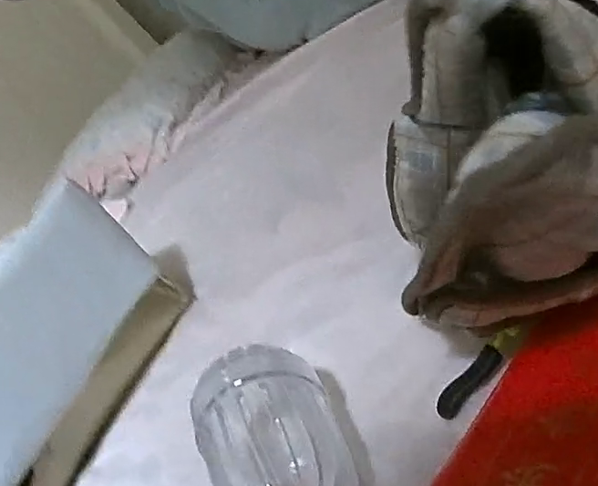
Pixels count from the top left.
**Question:** does the spot at x=162, y=77 exceed 50cm in distance from the camera
(Y/N)
**Answer:** Y.

**Question:** The spot at x=217, y=22 from the spot at x=162, y=77, distance in cm? Leave out the unit.
**Answer:** 10.2

**Question:** need distance the spot at x=189, y=32 to the spot at x=326, y=4
Answer in cm. Leave out the unit.
**Answer:** 18.5

**Question:** Estimate the camera's range to the spot at x=217, y=22. Answer in cm. Leave out the unit.
**Answer:** 64.3

**Question:** How far does the spot at x=189, y=32 lie from the point of view of this shot in cm? Leave out the unit.
**Answer:** 67.0

**Question:** Looking at this photo, what's the depth of the spot at x=326, y=4 in cm? Leave out the unit.
**Answer:** 58.9

